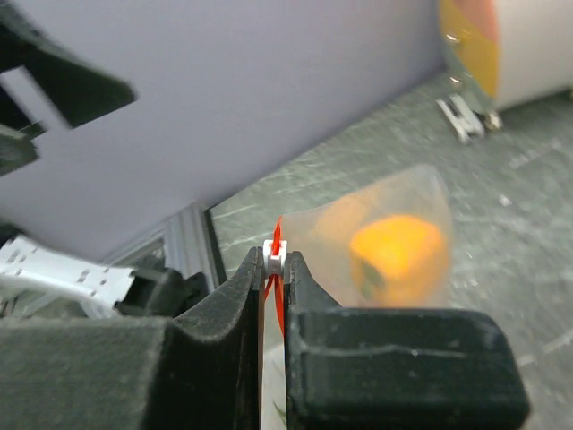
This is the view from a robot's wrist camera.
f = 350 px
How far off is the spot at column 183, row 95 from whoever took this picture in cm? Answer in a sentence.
The spot at column 183, row 95 has a depth from the camera of 60.9 centimeters.
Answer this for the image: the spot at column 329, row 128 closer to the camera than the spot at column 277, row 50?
No.
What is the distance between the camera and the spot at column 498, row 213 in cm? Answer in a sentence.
The spot at column 498, row 213 has a depth from the camera of 48.7 centimeters.
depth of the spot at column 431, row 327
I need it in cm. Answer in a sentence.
The range from the camera to the spot at column 431, row 327 is 3.3 centimeters.
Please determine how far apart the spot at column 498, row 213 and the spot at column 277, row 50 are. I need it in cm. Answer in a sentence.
The distance from the spot at column 498, row 213 to the spot at column 277, row 50 is 44.1 centimeters.
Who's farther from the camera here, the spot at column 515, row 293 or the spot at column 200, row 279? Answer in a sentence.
Of the spot at column 515, row 293 and the spot at column 200, row 279, the one sitting further away is the spot at column 200, row 279.
